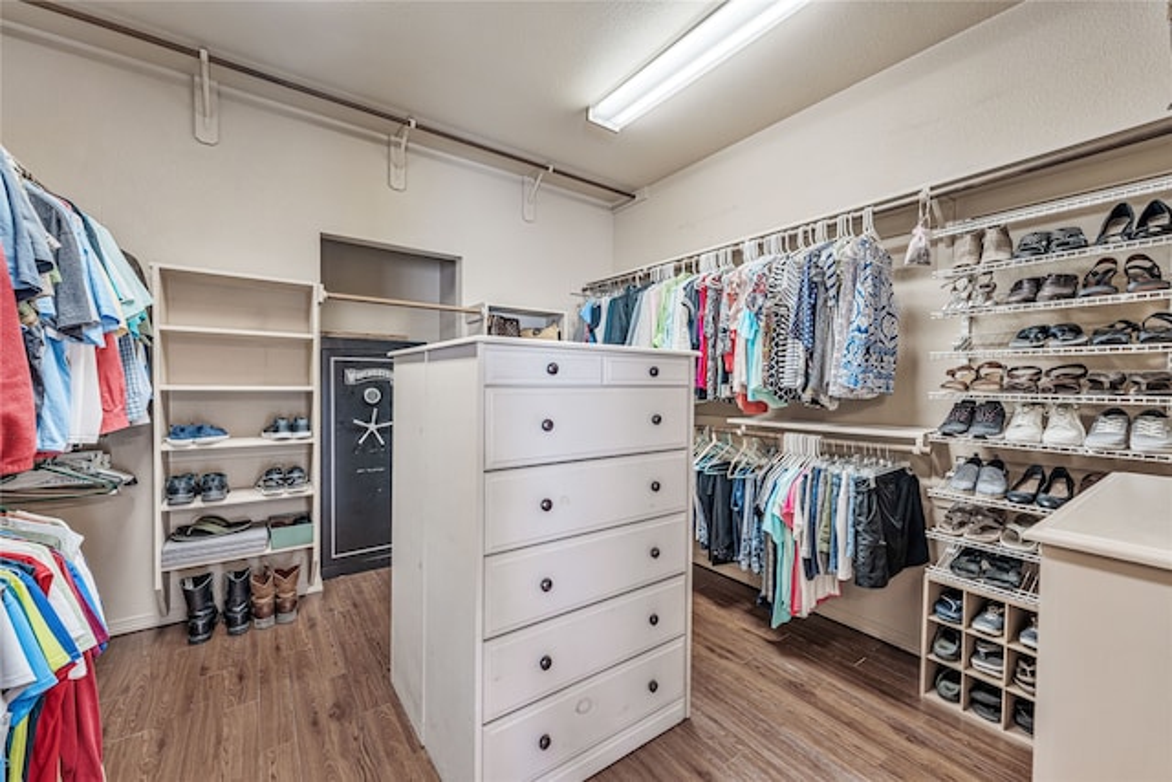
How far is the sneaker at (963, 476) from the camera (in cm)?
195.8
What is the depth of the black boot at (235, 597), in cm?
245.1
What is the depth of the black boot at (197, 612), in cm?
236.9
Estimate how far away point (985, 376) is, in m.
1.912
